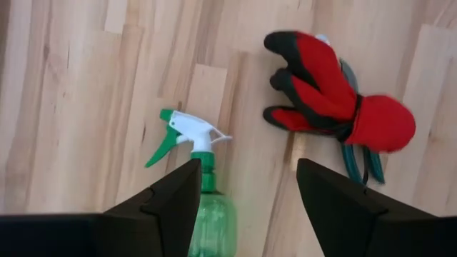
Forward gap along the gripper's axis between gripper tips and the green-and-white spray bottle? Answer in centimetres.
8.7 centimeters
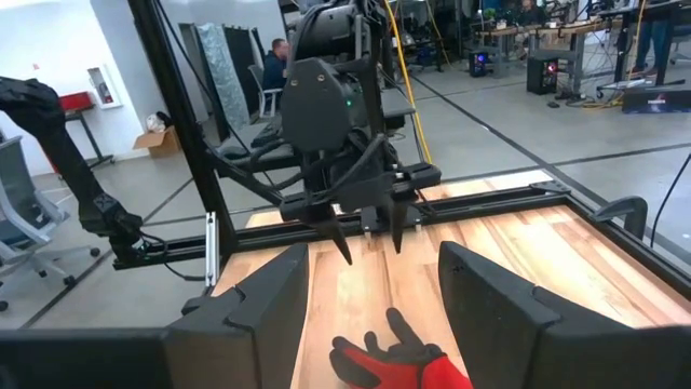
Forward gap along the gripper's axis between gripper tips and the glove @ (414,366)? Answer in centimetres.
19.6 centimeters
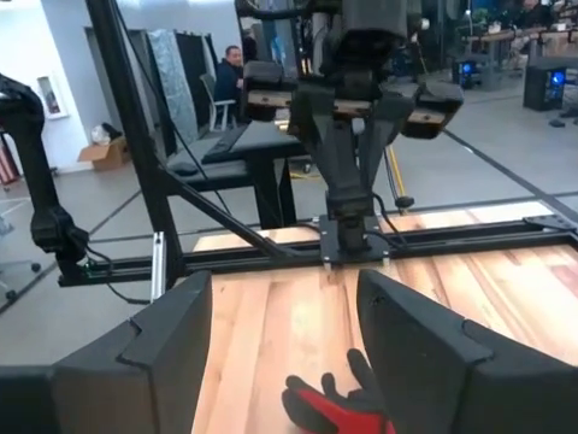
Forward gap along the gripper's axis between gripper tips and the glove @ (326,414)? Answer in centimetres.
20.4 centimeters
